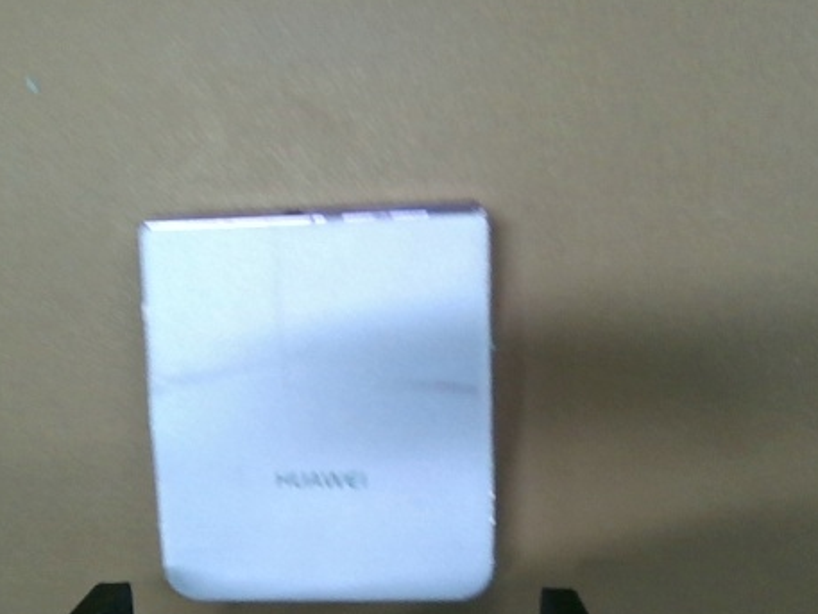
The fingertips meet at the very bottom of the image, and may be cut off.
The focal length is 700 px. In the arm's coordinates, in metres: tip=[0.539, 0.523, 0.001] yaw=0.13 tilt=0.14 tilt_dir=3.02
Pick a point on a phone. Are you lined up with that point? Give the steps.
Phone: at (323, 407)
Going straight down, the gripper lands at: (347, 597)
Offset right in the picture ≈ -0.001 m
Offset up in the picture ≈ 0.049 m
Picture right, in the arm's axes = (cos(yaw), sin(yaw)) = (cos(0.13), sin(0.13)) = (0.992, 0.130)
Picture up, in the arm's axes = (-sin(yaw), cos(yaw)) = (-0.130, 0.992)
Move = offset right · picture right + offset up · picture up = -0.001 · (0.992, 0.130) + 0.049 · (-0.130, 0.992) = (-0.007, 0.048) m
New position = tip + move = (0.539, 0.523) + (-0.007, 0.048) = (0.532, 0.571) m
Distance to move = √((-0.007)² + 0.048²) = 0.049 m
Lined up (within 0.02 m)? 0.049 ≥ 0.02, so no
